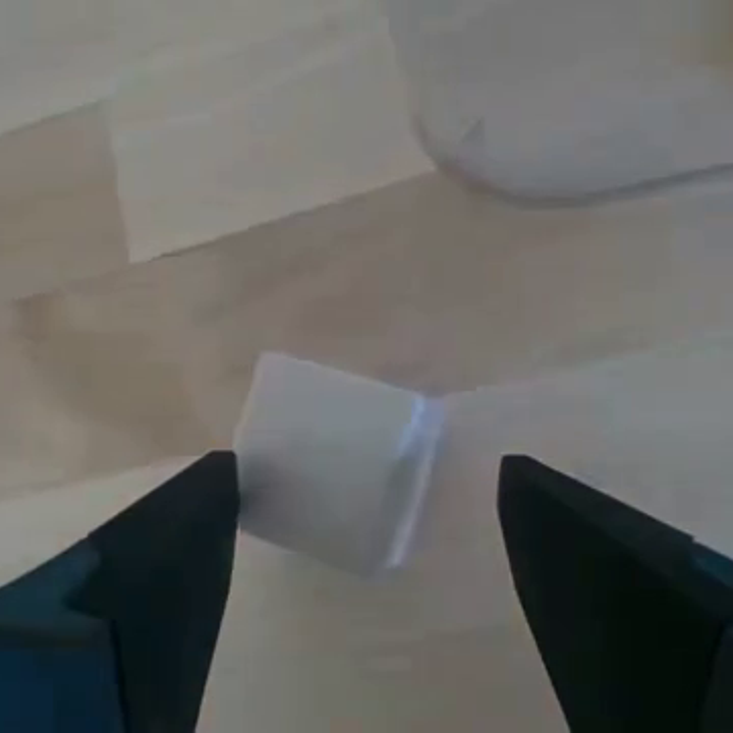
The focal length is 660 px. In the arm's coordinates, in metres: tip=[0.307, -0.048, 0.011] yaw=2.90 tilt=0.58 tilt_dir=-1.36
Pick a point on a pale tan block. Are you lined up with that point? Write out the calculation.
Pale tan block: pixel (324, 489)
Going straight down, the gripper lands at: (374, 470)
Offset right in the picture ≈ -0.007 m
Offset up in the picture ≈ -0.003 m
Picture right, in the arm's axes = (cos(yaw), sin(yaw)) = (cos(2.90), sin(2.90)) = (-0.971, 0.239)
Picture up, in the arm's axes = (-sin(yaw), cos(yaw)) = (-0.239, -0.971)
Move = offset right · picture right + offset up · picture up = -0.007 · (-0.971, 0.239) + (-0.003) · (-0.239, -0.971) = (0.008, 0.001) m
New position = tip + move = (0.307, -0.048) + (0.008, 0.001) = (0.315, -0.047) m
Distance to move = √(0.008² + 0.001²) = 0.008 m
Lined up (within 0.02 m)? 0.008 < 0.02, so yes
